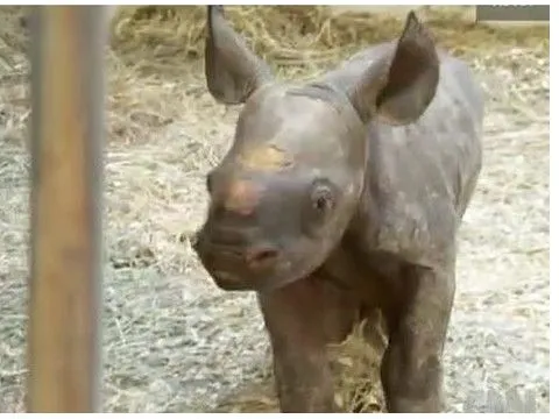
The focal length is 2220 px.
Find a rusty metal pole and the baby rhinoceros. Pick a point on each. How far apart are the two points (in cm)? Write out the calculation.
Rusty metal pole: pixel (65, 208), depth ≈ 267.3 cm
Baby rhinoceros: pixel (346, 205), depth ≈ 321.9 cm
Offset in the image plane ≈ 37.7 cm
Depth offset = 321.9 - 267.3 = 54.6 cm
Total distance = √(offset in the image plane² + depth offset²) = √(37.7² + 54.6²) = 66.4 cm
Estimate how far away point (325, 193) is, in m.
3.161
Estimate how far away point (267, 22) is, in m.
4.395
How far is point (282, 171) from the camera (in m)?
3.119
